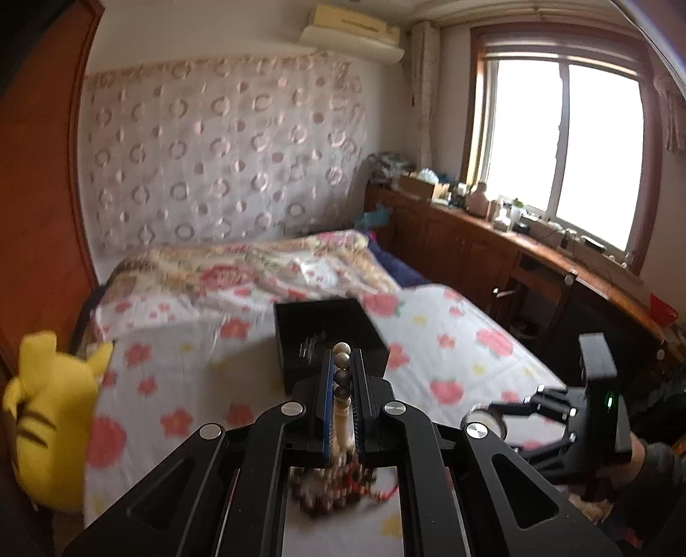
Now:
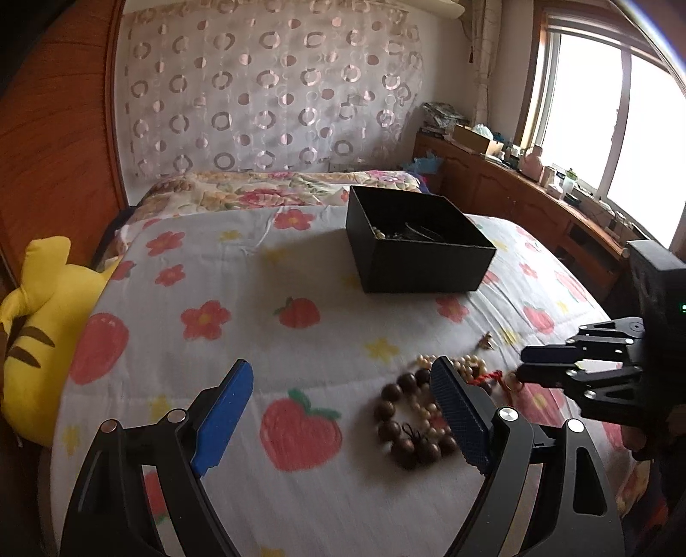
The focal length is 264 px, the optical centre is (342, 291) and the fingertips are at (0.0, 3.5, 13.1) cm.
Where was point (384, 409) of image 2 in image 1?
[294, 482]
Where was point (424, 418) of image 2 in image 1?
[324, 484]
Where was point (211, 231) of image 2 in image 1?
[172, 342]
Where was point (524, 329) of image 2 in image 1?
[426, 405]
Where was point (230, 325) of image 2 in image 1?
[194, 426]
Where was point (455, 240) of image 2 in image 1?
[359, 342]
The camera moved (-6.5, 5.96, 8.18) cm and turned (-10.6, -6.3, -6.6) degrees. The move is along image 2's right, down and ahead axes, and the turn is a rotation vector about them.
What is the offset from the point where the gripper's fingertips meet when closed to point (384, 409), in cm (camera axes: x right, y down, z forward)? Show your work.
In image 1: (294, 482)
Lens distortion: too large to triangulate
Depth by eye ≈ 14.8 cm
Right of the camera ≈ 2.6 cm
Down from the camera ≈ 7.2 cm
Offset = (right, down, depth) - fingertips = (2.6, 7.2, 14.8) - (0.0, 3.5, 13.1) = (2.6, 3.7, 1.7) cm
Between the fingers? no
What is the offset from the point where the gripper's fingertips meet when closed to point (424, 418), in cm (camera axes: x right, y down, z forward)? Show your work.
In image 1: (324, 484)
Lens distortion: too large to triangulate
Depth by eye ≈ 15.2 cm
Right of the camera ≈ 5.3 cm
Down from the camera ≈ 8.3 cm
Offset = (right, down, depth) - fingertips = (5.3, 8.3, 15.2) - (0.0, 3.5, 13.1) = (5.3, 4.8, 2.1) cm
Between the fingers? no
